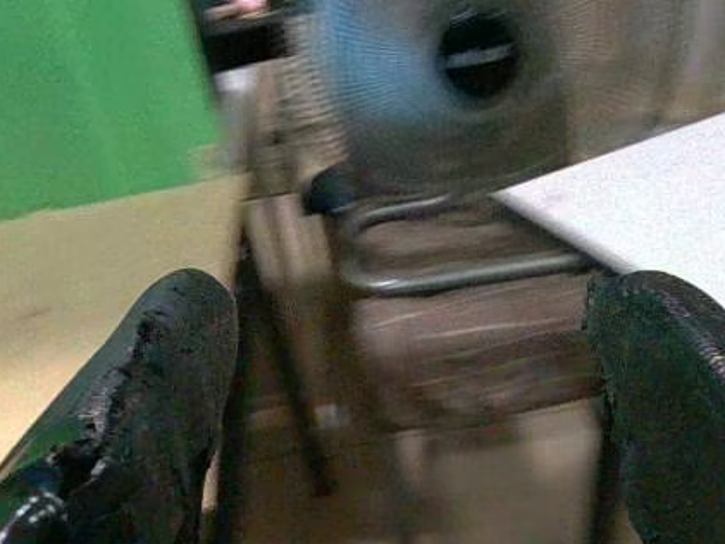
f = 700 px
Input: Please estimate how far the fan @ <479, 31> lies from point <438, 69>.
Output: Roughly 6.2 centimetres
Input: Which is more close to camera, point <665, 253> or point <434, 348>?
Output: Point <665, 253>
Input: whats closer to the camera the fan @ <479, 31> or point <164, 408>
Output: Point <164, 408>
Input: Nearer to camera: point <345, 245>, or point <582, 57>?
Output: Point <582, 57>
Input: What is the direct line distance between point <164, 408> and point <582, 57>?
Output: Roughly 81.9 centimetres
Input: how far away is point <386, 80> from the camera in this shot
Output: Roughly 81.4 centimetres
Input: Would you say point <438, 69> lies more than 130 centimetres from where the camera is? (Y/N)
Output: N
